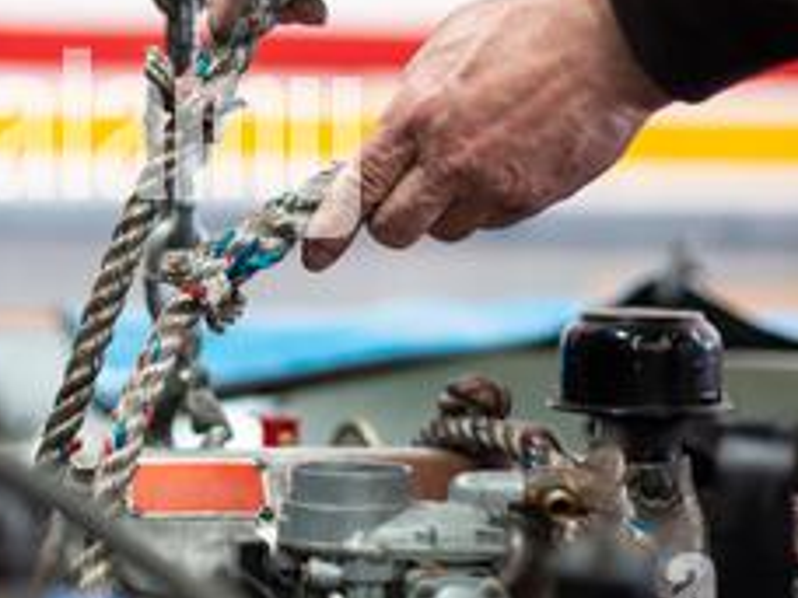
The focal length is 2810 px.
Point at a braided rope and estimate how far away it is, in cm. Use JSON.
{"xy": [148, 197], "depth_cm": 145.7}
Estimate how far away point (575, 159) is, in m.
1.460
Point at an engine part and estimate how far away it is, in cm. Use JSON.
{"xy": [397, 568], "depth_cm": 135.7}
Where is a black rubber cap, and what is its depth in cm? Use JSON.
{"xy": [642, 365], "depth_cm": 148.2}
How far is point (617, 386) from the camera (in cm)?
148.8
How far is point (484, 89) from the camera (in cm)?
144.6
